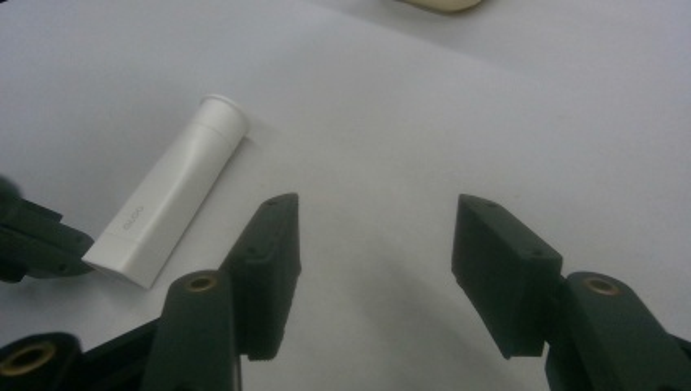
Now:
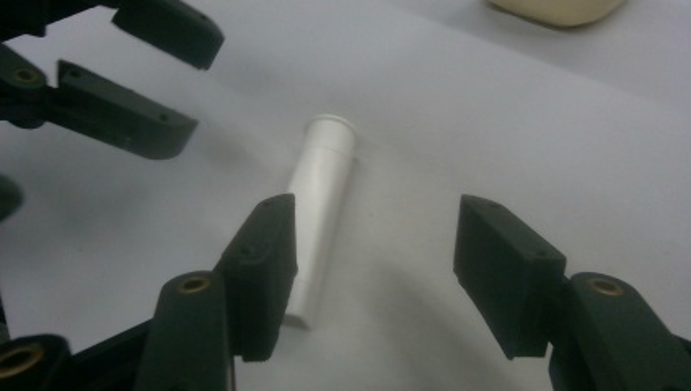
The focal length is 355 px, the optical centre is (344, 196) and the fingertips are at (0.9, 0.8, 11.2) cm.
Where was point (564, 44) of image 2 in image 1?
[451, 28]
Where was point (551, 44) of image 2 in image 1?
[440, 29]
